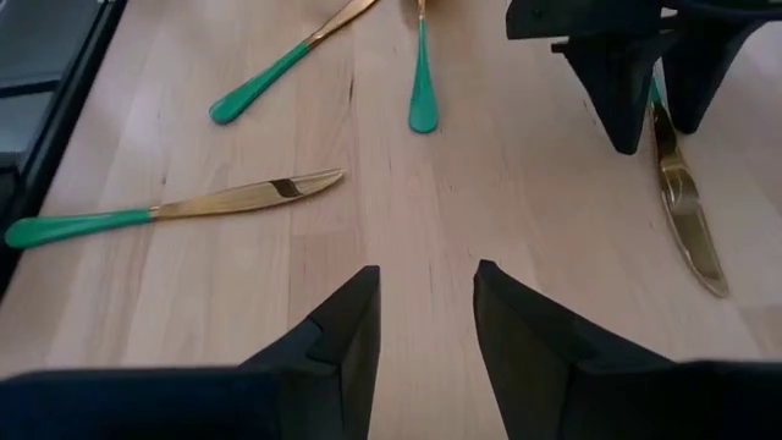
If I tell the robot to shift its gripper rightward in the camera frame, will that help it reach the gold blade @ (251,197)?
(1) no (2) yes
1
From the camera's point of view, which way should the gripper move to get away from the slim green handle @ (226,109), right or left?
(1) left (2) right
2
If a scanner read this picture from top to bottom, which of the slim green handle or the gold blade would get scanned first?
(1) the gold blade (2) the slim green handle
2
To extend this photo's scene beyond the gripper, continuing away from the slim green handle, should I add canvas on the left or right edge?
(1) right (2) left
1
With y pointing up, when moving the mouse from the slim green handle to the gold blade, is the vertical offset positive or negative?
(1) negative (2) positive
1
